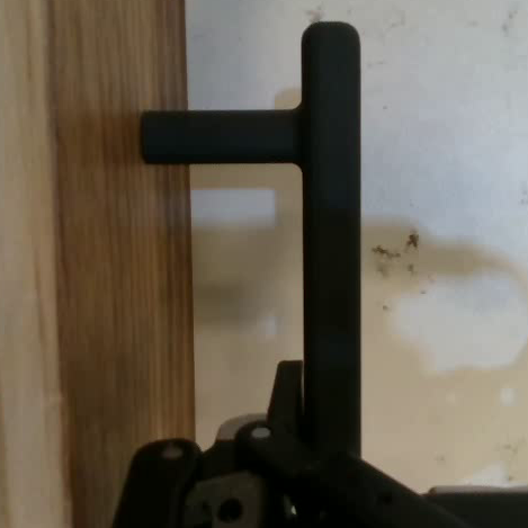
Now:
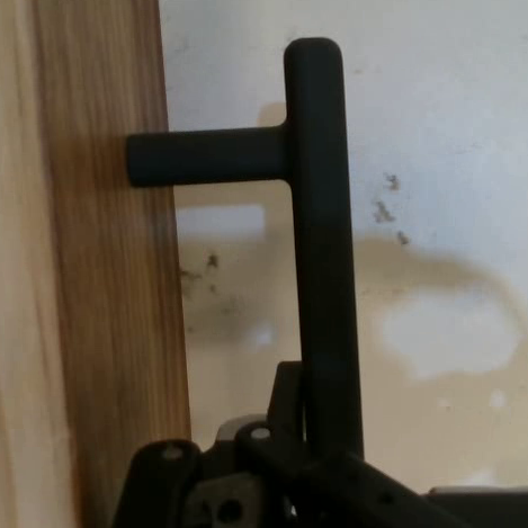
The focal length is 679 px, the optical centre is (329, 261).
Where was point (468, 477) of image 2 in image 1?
out of view
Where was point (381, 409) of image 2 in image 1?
out of view
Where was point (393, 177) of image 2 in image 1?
out of view
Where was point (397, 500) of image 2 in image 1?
on the gripper
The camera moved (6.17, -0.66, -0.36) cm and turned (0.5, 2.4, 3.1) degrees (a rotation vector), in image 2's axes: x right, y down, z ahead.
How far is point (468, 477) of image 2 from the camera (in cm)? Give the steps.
In image 1: out of view, so can't triangulate
Estimated depth ≈ 25.1 cm
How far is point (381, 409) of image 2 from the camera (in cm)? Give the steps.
In image 1: out of view, so can't triangulate
Estimated depth ≈ 25.0 cm
